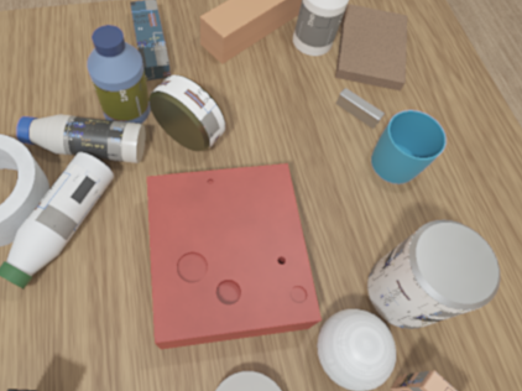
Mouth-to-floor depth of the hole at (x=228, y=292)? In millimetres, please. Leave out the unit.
10
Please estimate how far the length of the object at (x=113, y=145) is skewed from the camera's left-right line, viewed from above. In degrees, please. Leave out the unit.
4
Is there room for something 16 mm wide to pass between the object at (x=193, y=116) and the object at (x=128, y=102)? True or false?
False
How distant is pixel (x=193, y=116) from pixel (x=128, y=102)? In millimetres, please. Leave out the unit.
85
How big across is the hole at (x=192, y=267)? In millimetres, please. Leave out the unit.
28
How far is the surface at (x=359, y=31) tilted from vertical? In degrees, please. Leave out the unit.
90
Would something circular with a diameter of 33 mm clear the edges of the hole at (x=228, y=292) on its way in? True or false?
False
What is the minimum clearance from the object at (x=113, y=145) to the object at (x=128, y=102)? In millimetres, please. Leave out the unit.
8
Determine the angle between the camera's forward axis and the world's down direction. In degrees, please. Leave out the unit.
25
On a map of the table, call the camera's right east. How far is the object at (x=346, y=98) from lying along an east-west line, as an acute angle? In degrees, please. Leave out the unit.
38
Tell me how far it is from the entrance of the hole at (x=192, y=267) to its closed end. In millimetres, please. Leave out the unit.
5
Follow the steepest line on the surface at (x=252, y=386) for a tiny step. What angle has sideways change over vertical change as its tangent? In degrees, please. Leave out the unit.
90
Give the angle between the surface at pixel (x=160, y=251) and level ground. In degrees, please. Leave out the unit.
0
